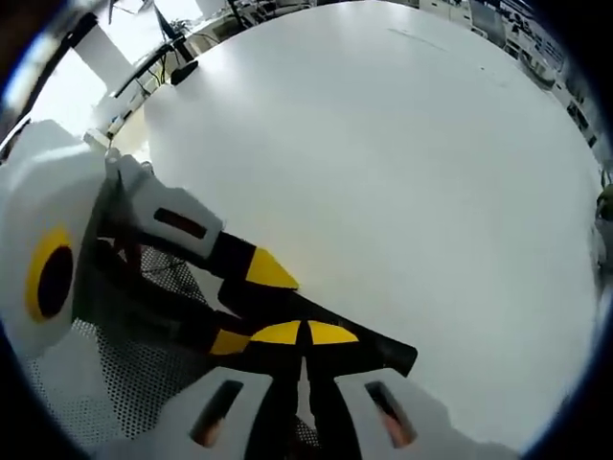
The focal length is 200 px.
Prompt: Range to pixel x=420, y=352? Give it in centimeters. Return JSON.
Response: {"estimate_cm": 11.3}

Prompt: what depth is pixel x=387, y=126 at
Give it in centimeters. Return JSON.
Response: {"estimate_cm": 17.5}

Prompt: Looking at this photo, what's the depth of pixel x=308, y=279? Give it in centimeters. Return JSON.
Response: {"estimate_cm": 14.8}

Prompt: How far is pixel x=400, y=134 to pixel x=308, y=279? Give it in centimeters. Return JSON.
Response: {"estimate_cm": 16.2}

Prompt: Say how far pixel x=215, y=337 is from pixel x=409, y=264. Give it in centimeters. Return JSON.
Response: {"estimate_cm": 14.0}

